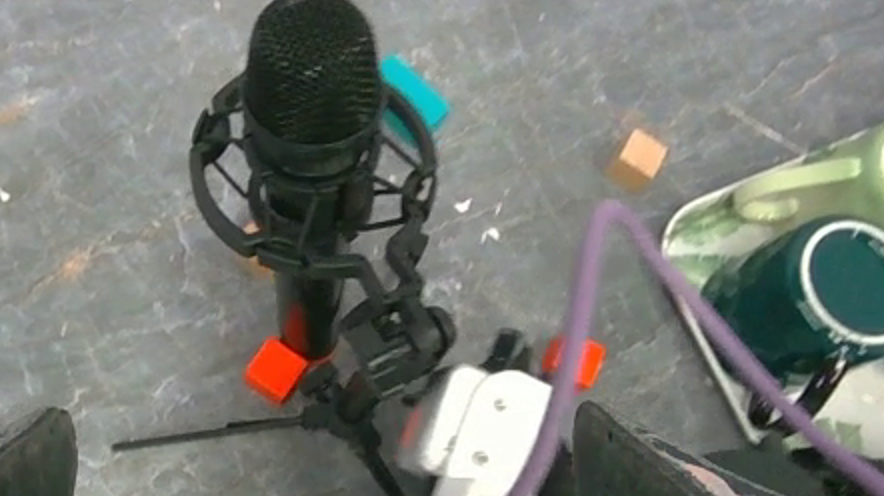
The dark green mug doesn't move. Which way, right or left, does the wooden block at (633, 171) need to travel in the image to reach it? right
Using the wooden block at (633, 171) as the origin, is the dark green mug up or down along the image's vertical axis? down
